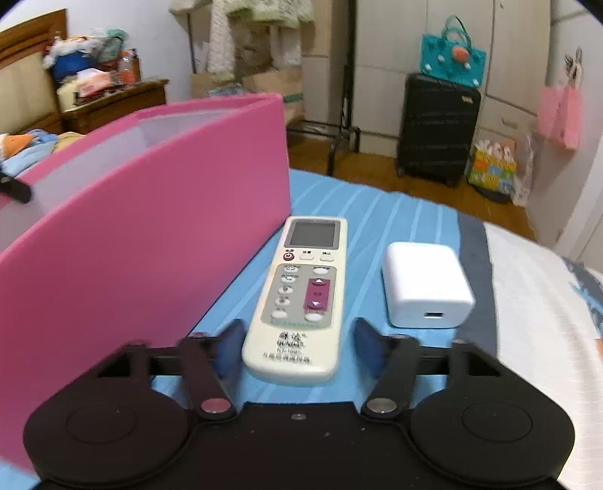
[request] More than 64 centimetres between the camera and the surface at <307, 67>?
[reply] Yes.
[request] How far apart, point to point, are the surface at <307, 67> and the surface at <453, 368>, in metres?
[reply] About 1.697 metres.
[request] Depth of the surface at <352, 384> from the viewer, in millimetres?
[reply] About 140 millimetres.
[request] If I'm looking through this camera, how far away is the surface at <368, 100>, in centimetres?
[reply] About 128.1 centimetres.
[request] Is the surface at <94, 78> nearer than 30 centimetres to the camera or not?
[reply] No.
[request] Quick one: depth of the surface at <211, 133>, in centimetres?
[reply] About 13.0 centimetres.
